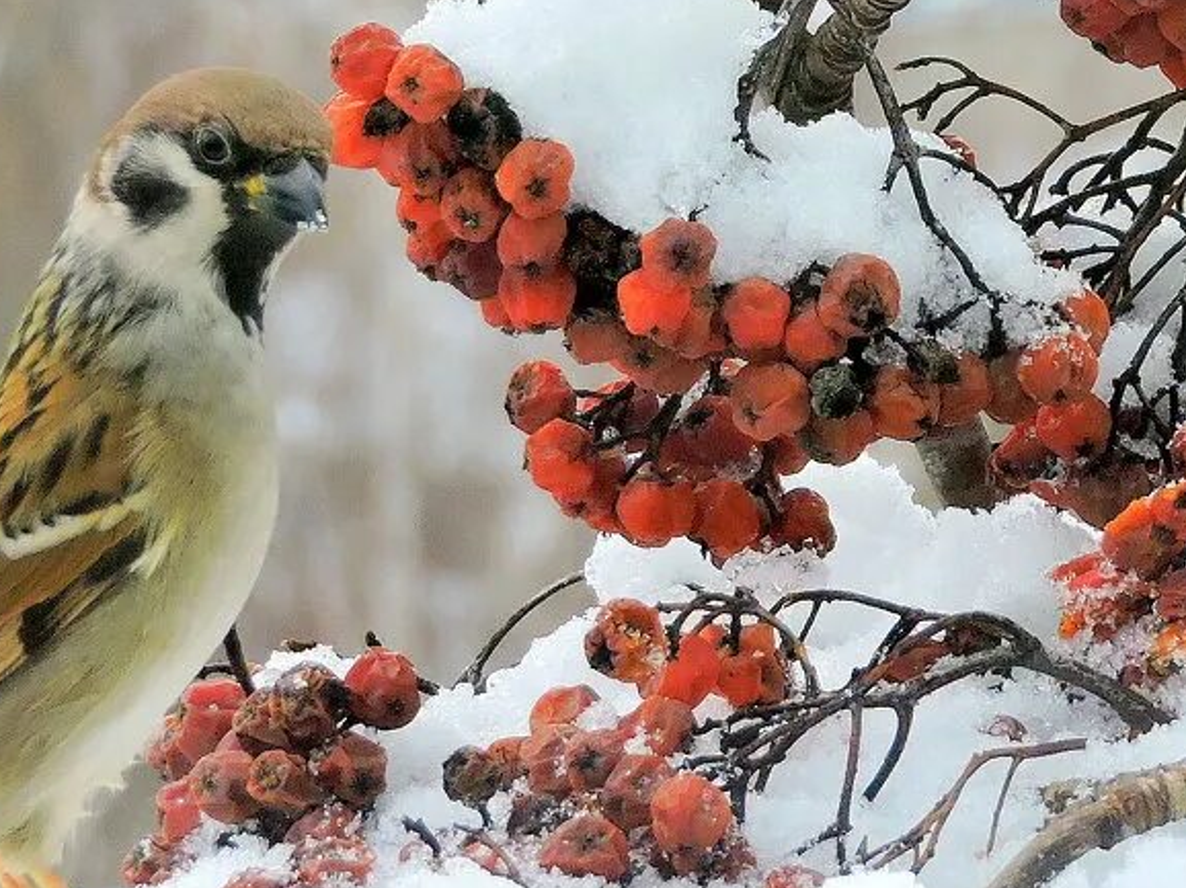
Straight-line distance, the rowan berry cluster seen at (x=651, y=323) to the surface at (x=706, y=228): 1.0 cm.
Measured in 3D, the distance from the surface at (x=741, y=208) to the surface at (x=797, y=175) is 0.8 cm.
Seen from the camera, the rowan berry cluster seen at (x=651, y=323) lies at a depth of 33.8 cm.
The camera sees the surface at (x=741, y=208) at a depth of 34.6 cm.
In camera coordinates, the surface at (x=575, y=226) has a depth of 34.7 cm.
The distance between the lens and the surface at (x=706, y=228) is 34.1 cm.
